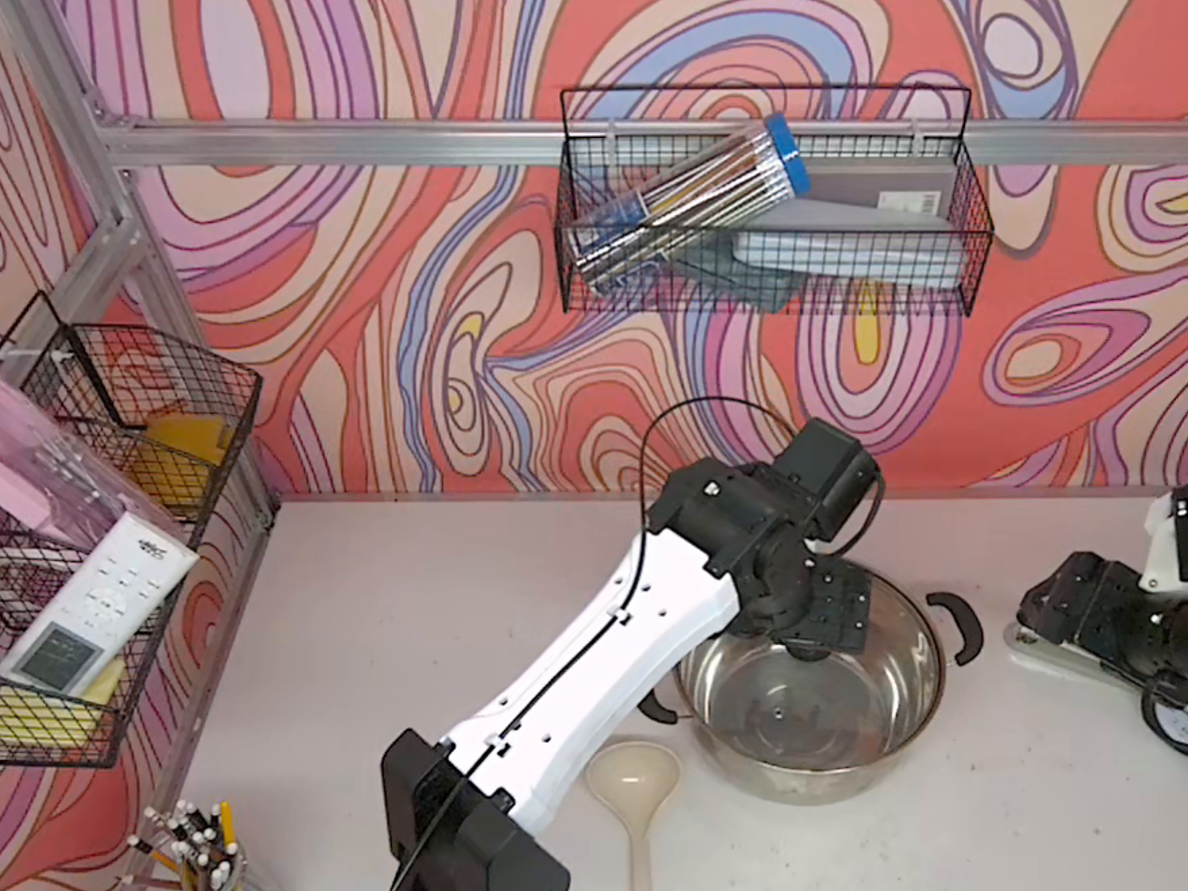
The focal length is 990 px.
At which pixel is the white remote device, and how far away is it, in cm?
(130, 575), 69.5 cm
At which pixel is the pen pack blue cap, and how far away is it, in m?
(761, 166), 0.790 m
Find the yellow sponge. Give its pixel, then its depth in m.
(35, 714), 0.652 m
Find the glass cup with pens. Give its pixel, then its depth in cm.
(195, 852), 75.0 cm
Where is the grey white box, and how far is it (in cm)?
(861, 223), 89.6 cm
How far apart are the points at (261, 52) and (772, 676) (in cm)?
74.2
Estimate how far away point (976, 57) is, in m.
0.889
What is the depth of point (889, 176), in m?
0.899
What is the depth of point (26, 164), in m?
0.836
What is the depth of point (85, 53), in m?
0.857
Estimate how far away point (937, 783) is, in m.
0.982
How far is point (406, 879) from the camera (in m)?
0.570
